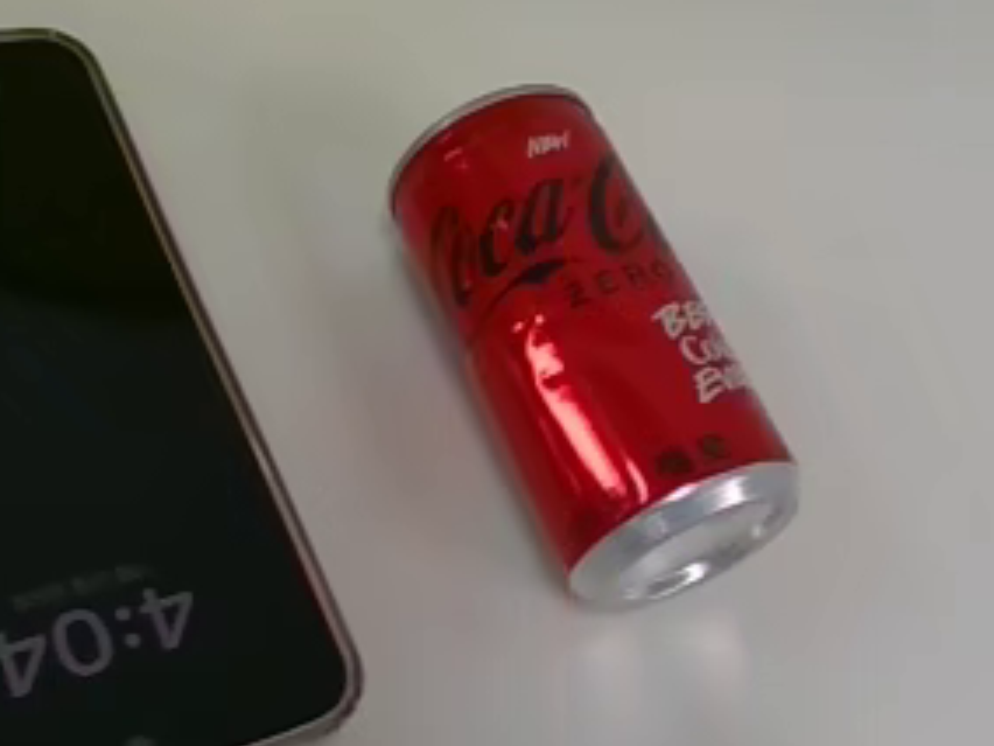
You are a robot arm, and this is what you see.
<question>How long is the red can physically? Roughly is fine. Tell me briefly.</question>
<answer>Probably 11 cm.</answer>
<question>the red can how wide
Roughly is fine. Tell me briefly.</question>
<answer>About 5 cm, judging by the image.</answer>
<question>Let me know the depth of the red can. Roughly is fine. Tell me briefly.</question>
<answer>The red can sits about 27 cm away.</answer>
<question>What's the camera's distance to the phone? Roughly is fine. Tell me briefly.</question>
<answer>Roughly 24 cm.</answer>
